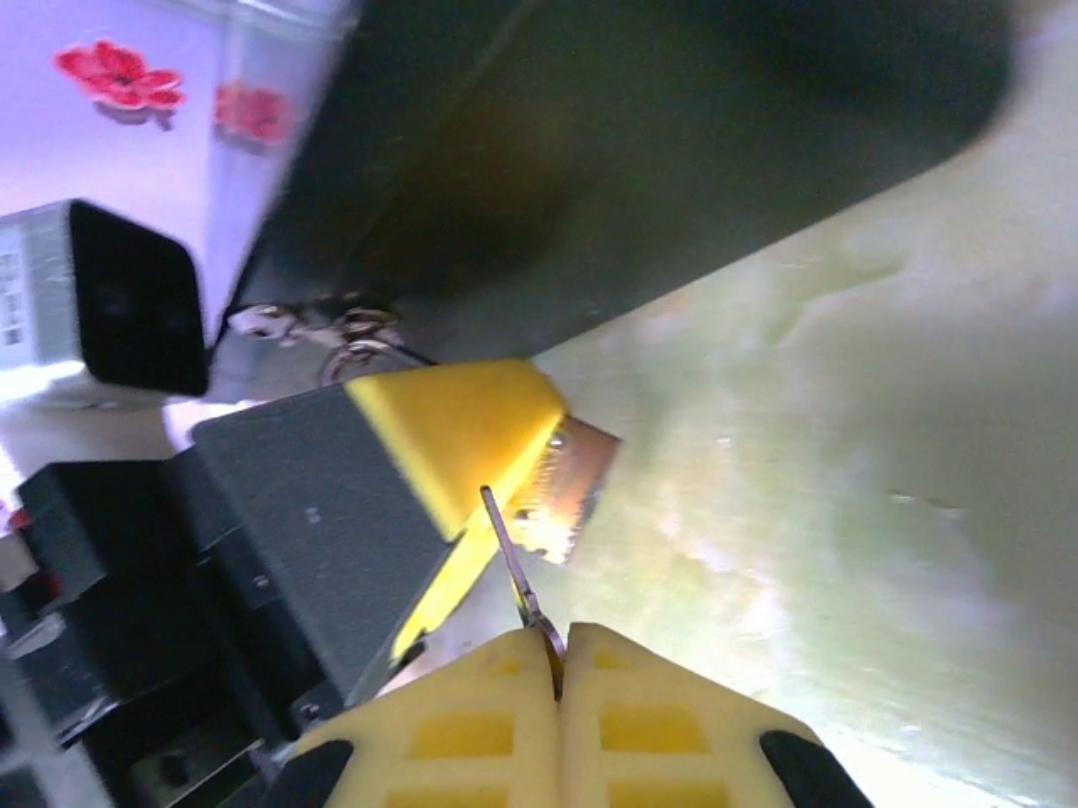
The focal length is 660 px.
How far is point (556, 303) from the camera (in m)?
0.152
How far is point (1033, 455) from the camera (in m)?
0.088
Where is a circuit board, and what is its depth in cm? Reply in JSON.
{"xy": [570, 480], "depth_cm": 13.6}
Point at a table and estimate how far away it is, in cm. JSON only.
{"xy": [843, 507], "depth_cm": 11.2}
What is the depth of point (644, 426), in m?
0.156
